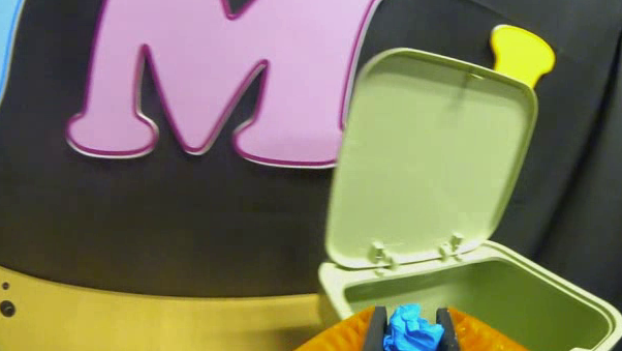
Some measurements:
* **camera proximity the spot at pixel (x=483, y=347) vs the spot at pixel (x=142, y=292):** the spot at pixel (x=483, y=347)
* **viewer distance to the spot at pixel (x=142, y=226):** 41.3 centimeters
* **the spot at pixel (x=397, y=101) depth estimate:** 23.1 centimeters
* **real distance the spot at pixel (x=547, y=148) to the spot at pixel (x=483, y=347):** 61.7 centimeters
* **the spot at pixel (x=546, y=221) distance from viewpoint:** 63.2 centimeters
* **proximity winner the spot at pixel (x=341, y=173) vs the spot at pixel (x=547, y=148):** the spot at pixel (x=341, y=173)
